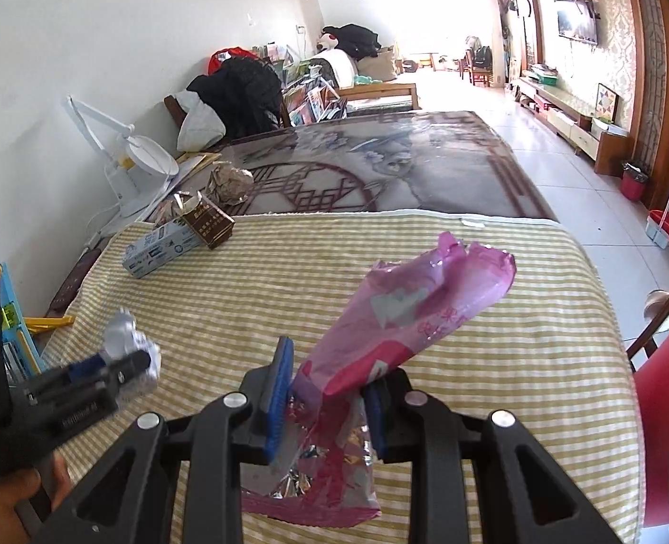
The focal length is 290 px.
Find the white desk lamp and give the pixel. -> column 138, row 167
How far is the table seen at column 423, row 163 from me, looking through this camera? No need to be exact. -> 42 cm, roughly.
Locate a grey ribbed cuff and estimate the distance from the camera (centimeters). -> I don't see any grey ribbed cuff in this image.
